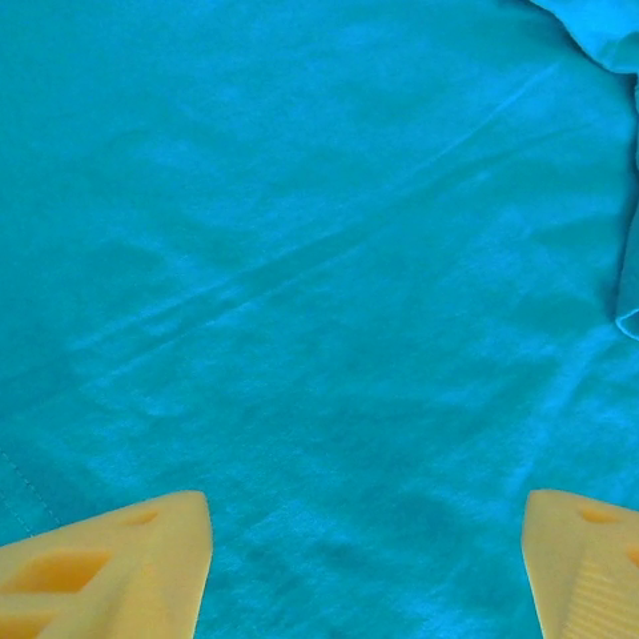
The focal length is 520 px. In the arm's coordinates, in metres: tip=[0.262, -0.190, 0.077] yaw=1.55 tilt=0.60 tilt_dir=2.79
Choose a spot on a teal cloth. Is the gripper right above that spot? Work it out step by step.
Teal cloth: pixel (306, 262)
Going straight down, the gripper lands at: (322, 467)
Offset right in the image ≈ -0.005 m
Offset up in the image ≈ 0.058 m
Image right, in the arm's axes = (cos(yaw), sin(yaw)) = (cos(1.55), sin(1.55)) = (0.021, 1.000)
Image up, in the arm's axes = (-sin(yaw), cos(yaw)) = (-1.000, 0.021)
Move = offset right · image right + offset up · image up = -0.005 · (0.021, 1.000) + 0.058 · (-1.000, 0.021) = (-0.058, -0.004) m
Target = tip + move = (0.262, -0.190) + (-0.058, -0.004) = (0.204, -0.194) m
Length of the move = √((-0.058)² + (-0.004)²) = 0.058 m
Lined up (within 0.02 m)? 0.058 ≥ 0.02, so no
